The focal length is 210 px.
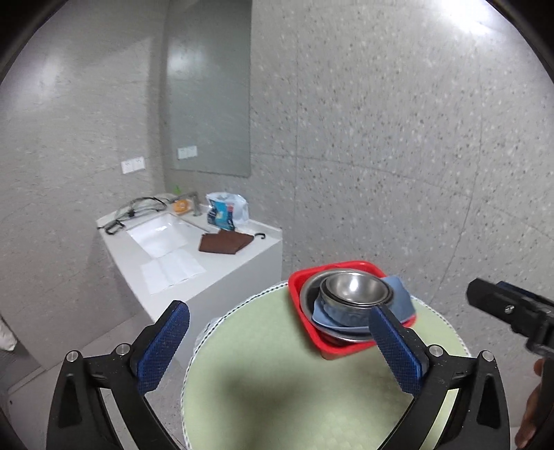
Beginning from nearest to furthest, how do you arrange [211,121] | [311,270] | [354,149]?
[311,270] < [354,149] < [211,121]

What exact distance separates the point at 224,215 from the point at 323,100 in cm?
62.0

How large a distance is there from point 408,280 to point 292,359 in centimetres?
50.5

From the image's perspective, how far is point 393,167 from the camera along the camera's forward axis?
1.749ft

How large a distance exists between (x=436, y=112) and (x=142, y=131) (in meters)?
1.60

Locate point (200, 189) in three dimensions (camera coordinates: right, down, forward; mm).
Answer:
(-456, -253, 1146)

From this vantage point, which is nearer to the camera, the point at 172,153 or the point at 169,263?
the point at 169,263

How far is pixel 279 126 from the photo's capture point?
27.62 inches

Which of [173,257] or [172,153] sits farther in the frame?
[172,153]

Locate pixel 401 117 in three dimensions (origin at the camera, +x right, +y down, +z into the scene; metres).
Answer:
(0.331, -0.322, 0.457)

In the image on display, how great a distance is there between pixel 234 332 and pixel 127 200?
4.346 ft

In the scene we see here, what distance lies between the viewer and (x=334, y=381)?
0.990 feet

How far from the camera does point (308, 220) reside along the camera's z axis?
0.79 meters

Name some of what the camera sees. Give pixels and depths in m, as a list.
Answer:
- blue leaf-shaped plate [401,294]: 0.356 m
- white counter [242,256]: 0.802 m
- plastic bag [226,209]: 0.909 m
- brown cloth [223,242]: 0.856 m
- round pale-green table [277,398]: 0.277 m
- red square tray [301,280]: 0.459 m

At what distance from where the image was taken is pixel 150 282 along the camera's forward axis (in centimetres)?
64.3

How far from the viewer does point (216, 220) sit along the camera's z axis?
0.97 meters

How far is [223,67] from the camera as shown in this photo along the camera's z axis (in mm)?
719

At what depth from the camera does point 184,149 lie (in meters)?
1.11
